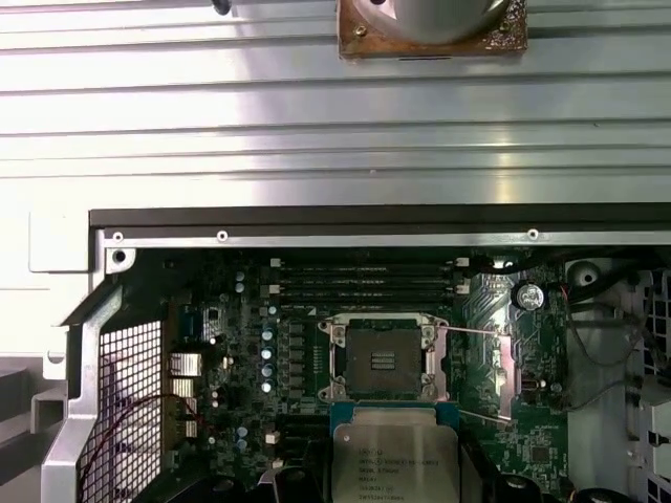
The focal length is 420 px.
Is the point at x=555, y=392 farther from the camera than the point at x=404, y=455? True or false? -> True
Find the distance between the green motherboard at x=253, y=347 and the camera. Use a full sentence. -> The camera depth at the green motherboard at x=253, y=347 is 13.1 inches.
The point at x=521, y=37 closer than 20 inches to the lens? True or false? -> True
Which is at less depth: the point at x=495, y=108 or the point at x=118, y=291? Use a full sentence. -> Depth-wise, of the point at x=495, y=108 and the point at x=118, y=291, the nearer is the point at x=118, y=291.
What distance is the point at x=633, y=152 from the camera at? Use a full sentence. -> The point at x=633, y=152 lies at roughly 13.4 inches from the camera.
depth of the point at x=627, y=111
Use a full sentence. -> The point at x=627, y=111 appears at a camera distance of 13.4 inches.
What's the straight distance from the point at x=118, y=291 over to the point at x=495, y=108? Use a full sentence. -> As the crow flies, the point at x=118, y=291 to the point at x=495, y=108 is 12.4 inches.
